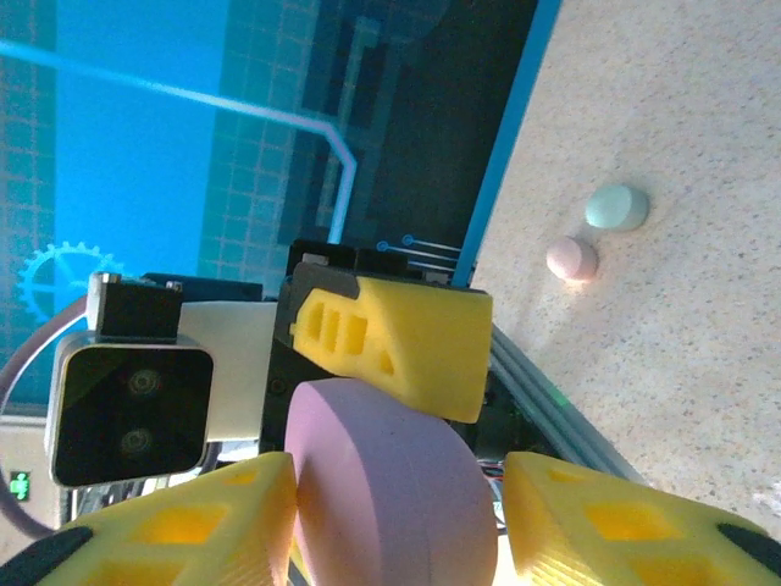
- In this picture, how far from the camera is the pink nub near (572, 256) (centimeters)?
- 48.4 cm
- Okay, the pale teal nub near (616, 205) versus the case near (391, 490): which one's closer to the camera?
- The case
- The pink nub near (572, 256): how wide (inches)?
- 2.1 in
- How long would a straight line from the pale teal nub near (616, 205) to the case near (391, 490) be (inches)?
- 16.9 in
